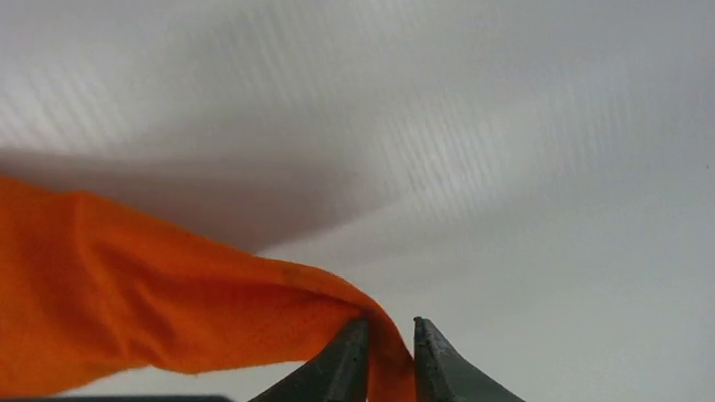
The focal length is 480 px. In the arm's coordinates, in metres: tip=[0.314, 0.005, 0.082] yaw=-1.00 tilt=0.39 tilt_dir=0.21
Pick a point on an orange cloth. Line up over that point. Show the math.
Orange cloth: pixel (84, 297)
Where the gripper would land: (368, 240)
Offset right in the image: about -0.103 m
Offset up in the image: about 0.000 m
Image right, in the arm's axes = (cos(yaw), sin(yaw)) = (cos(-1.00), sin(-1.00)) = (0.540, -0.841)
Image up, in the arm's axes = (-sin(yaw), cos(yaw)) = (0.841, 0.540)
Move = offset right * image right + offset up * image up = -0.103 * (0.540, -0.841) + 0.000 * (0.841, 0.540) = (-0.056, 0.087) m
New position = tip + move = (0.314, 0.005) + (-0.056, 0.087) = (0.258, 0.092) m
Length of the move = sqrt((-0.056)^2 + 0.087^2) = 0.103 m
Lined up before the move (within 0.02 m)? 0.103 >= 0.02, so no
